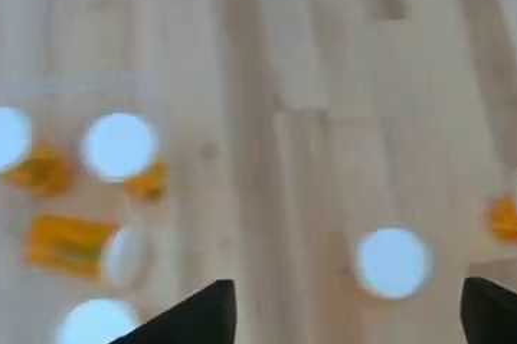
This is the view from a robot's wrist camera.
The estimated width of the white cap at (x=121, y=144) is 46 mm.
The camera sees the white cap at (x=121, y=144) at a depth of 301 mm.
